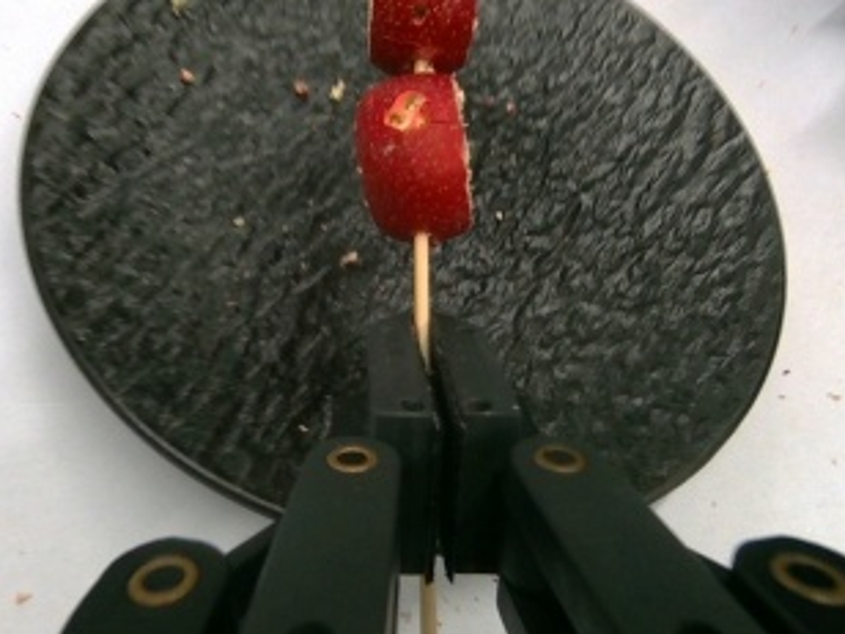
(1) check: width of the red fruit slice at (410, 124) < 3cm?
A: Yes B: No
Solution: A: Yes
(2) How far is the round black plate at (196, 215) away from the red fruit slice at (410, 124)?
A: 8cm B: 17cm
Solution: A: 8cm
